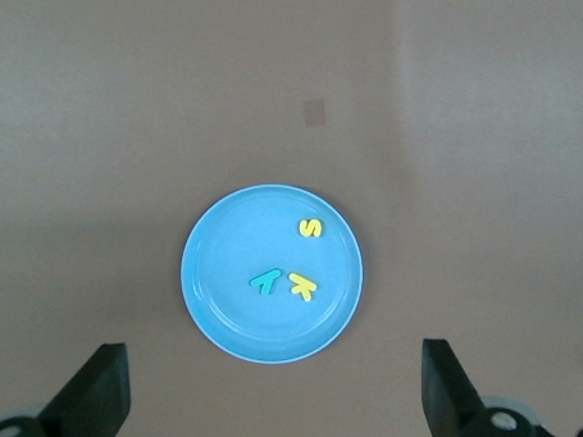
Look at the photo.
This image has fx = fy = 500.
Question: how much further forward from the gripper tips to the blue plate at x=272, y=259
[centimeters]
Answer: 39.1

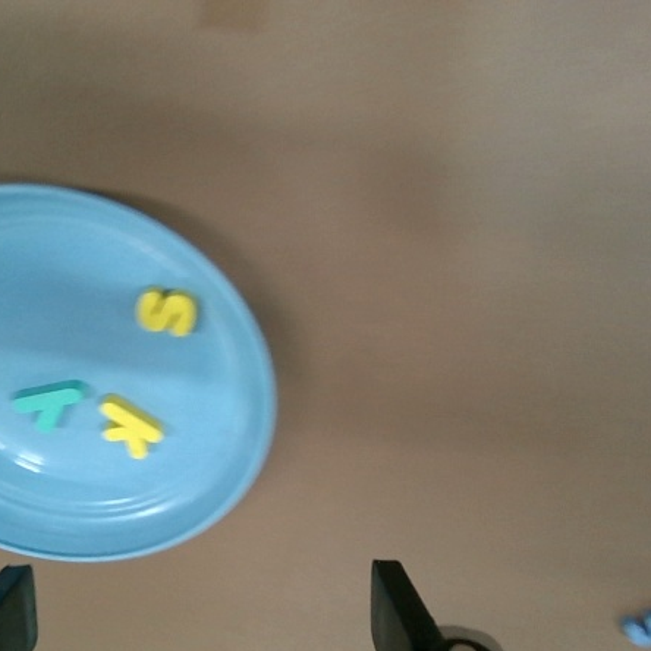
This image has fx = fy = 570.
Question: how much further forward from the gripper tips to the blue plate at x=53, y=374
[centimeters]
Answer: 11.4

